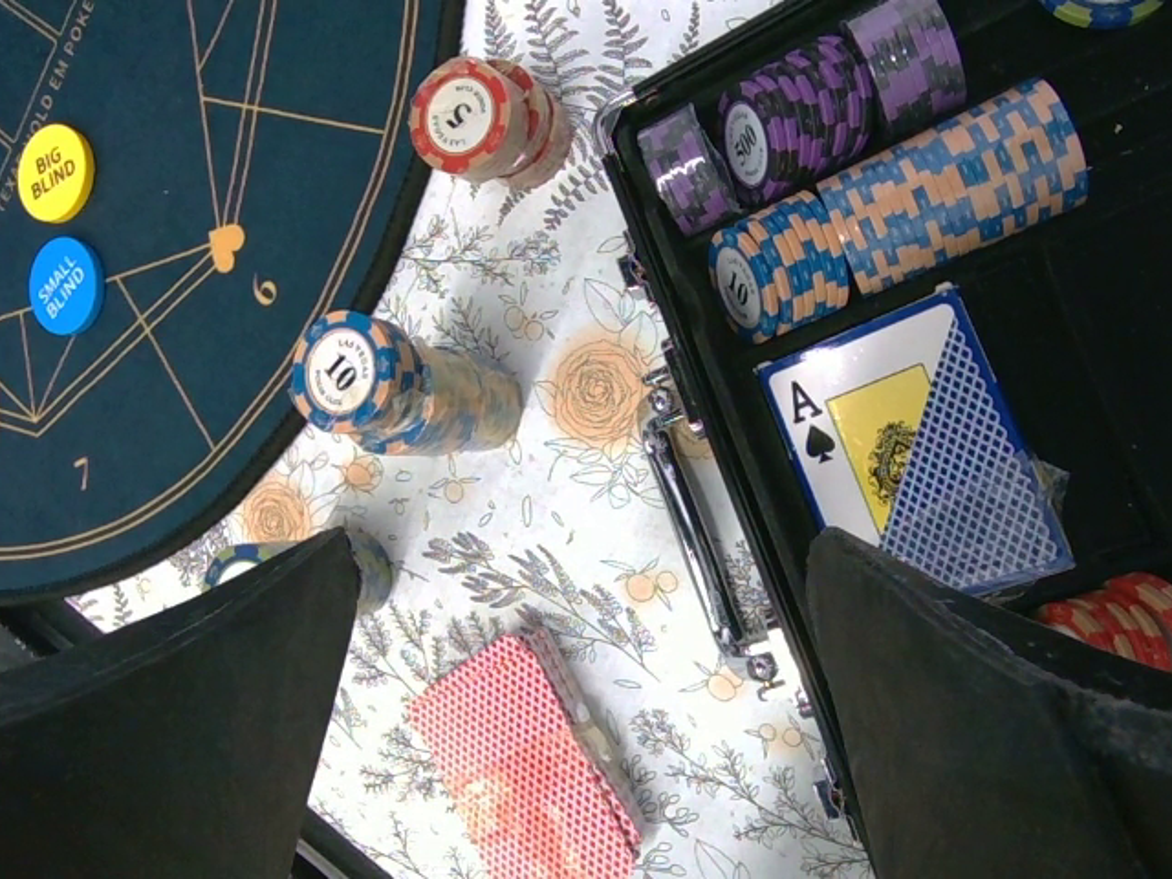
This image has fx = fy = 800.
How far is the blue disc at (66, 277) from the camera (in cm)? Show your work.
Physical size: about 5.0 cm
Edge pixels: (66, 237), (66, 334)
Size in the image = 334 - 237 = 97 px
Depth = focal length * physical size / size in the image = 800 * 5.0 / 97 = 41.2 cm
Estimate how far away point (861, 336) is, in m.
0.250
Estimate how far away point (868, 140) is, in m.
0.248
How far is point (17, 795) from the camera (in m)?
0.061
